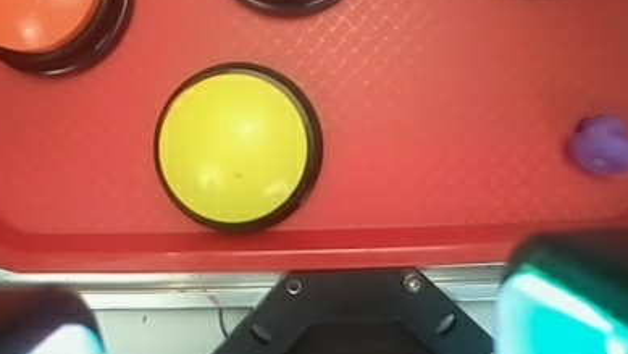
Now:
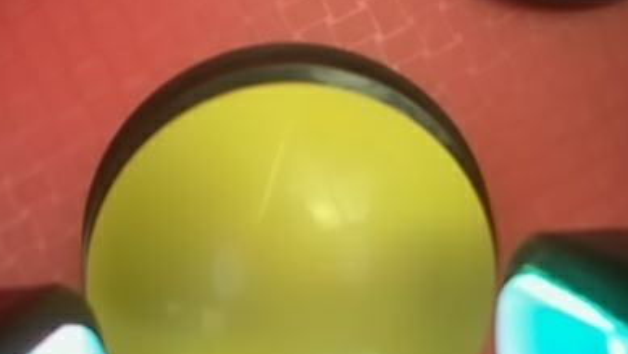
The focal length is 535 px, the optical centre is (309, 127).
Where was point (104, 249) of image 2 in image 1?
[161, 159]
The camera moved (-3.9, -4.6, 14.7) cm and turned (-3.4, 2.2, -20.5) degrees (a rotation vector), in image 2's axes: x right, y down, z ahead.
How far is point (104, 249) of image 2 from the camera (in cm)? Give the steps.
In image 1: (161, 159)
Lens distortion: small
Without the rotation = (161, 159) rotated by (3.4, -2.2, 20.5) degrees = (143, 70)
Shift in y = 70 - 249 = -179 px
Pixels from centre = 70 - 127 = -57 px
Depth = (focal length × move down - pixels from centre × move ahead) / shift = (535 × (-4.6) - (-57) × 14.7) / (-179) = (-2461 - (-837.9)) / (-179) = -1623.1 / (-179) = 9.1 cm
